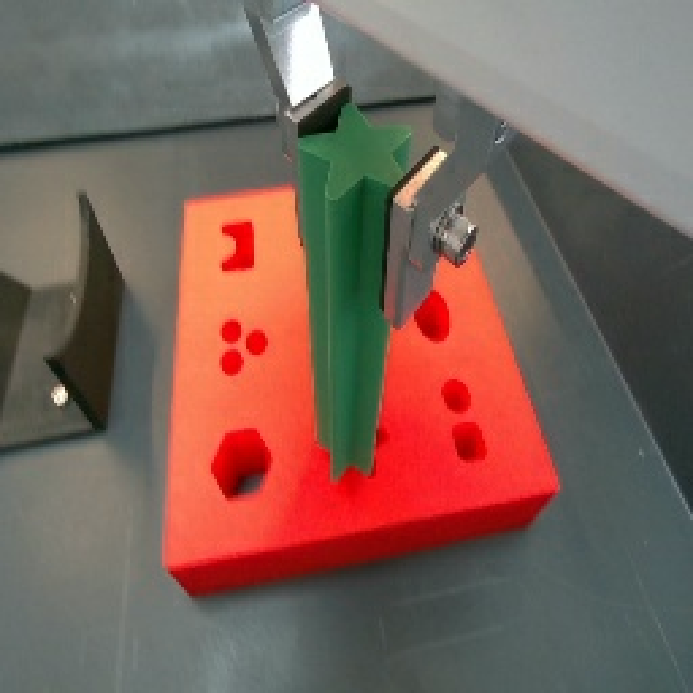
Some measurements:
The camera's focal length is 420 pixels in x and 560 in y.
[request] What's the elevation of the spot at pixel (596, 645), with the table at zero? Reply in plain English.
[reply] Its height is 0.0 cm.
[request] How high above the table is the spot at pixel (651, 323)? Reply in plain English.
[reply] Its height is 3.6 cm.
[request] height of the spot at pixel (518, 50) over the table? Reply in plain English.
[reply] It's 25.1 cm up.
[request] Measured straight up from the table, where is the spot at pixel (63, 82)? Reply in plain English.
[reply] Its height is 3.5 cm.
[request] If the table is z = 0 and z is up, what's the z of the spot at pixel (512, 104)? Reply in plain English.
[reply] Its height is 24.4 cm.
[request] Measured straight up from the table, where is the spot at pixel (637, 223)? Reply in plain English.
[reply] It's 6.2 cm up.
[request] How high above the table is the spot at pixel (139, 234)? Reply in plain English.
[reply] Its height is 0.0 cm.
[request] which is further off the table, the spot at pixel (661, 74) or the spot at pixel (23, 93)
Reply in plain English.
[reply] The spot at pixel (661, 74) is higher.
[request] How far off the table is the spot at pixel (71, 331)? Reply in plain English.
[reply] Its height is 6.0 cm.
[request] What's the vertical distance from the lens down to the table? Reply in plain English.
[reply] It's 28.5 cm up.
